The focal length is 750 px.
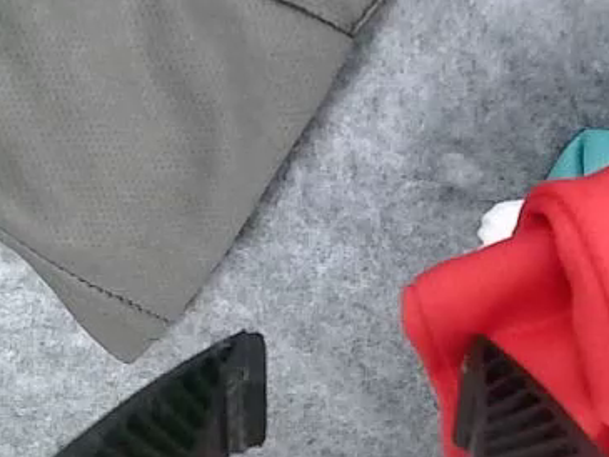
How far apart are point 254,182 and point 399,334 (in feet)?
0.19

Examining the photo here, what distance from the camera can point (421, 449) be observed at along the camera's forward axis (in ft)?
0.70

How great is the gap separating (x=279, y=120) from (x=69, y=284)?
0.07m

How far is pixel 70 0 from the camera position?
0.17m

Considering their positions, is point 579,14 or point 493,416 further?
point 579,14

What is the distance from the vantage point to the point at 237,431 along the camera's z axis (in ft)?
0.40

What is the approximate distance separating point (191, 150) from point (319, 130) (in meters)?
0.03

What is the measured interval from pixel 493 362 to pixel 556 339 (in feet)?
0.04

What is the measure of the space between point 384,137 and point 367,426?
0.272 feet

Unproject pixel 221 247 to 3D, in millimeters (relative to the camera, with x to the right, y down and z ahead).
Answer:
(-21, 5, 193)

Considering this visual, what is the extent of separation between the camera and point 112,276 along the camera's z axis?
0.20 m

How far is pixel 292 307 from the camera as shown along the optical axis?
0.20m

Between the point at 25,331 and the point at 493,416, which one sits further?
the point at 25,331

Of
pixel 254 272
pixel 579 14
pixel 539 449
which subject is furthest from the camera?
pixel 254 272

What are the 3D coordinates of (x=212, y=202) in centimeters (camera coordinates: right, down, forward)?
(-2.3, -0.7, 18.9)

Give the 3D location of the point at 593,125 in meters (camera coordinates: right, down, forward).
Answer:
(0.071, -0.025, 0.183)

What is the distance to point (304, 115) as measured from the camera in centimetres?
18.2

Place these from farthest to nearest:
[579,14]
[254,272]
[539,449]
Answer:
[254,272], [579,14], [539,449]

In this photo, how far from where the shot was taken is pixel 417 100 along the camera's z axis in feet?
0.59

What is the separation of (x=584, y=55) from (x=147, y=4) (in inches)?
4.05

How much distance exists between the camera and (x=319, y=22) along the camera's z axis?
0.574 ft

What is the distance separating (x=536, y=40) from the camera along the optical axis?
17.7 centimetres

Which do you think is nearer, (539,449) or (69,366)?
(539,449)
